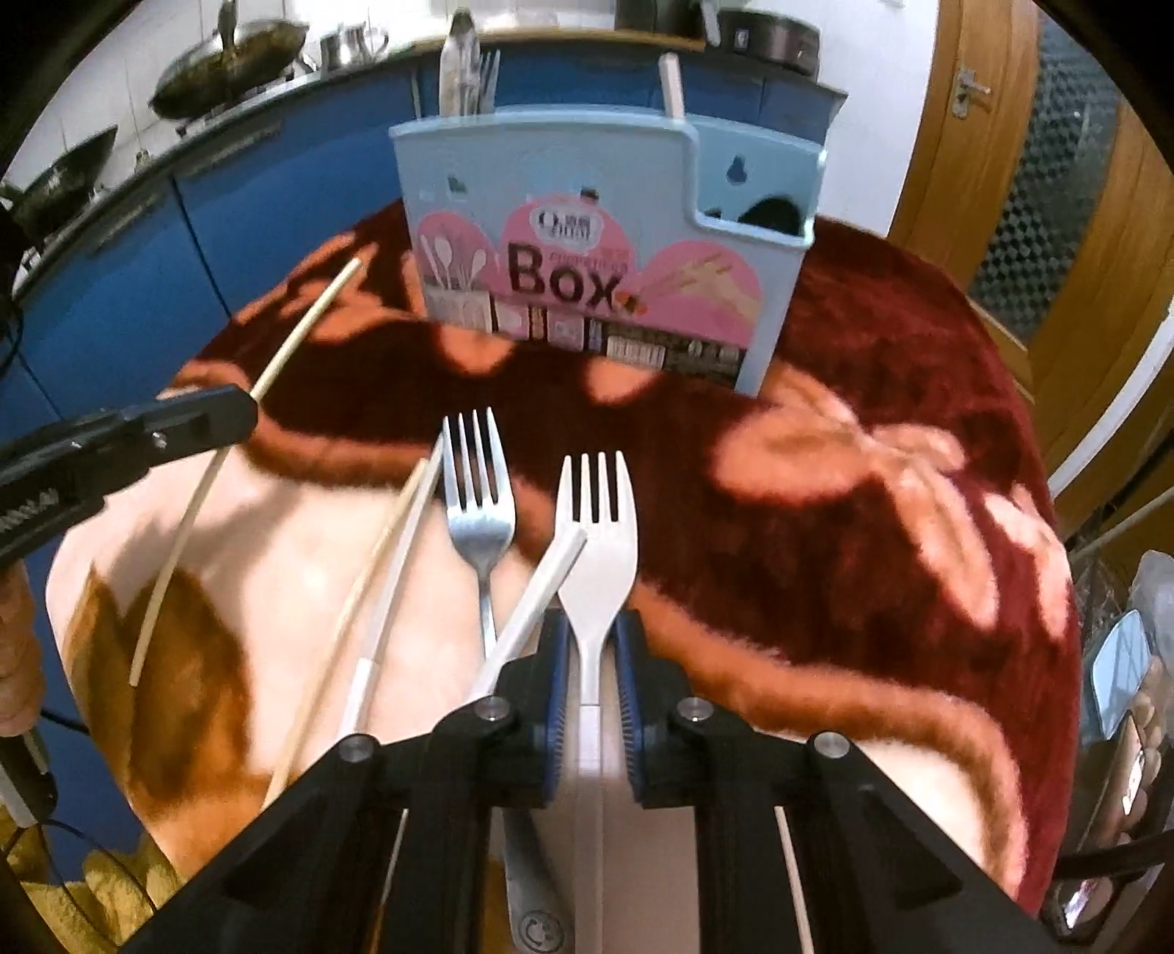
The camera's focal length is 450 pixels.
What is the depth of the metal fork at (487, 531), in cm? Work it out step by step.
Real size: about 2.2 cm
Edges: (451, 539), (515, 526)
Apparent size = sqrt((515 - 451)^2 + (539 - 526)^2) = 65 px
Distance from the camera = focal length * real size / apparent size = 450 * 2.2 / 65 = 15.2 cm
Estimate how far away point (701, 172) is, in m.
0.163
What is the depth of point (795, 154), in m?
0.135
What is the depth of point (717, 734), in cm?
7.2
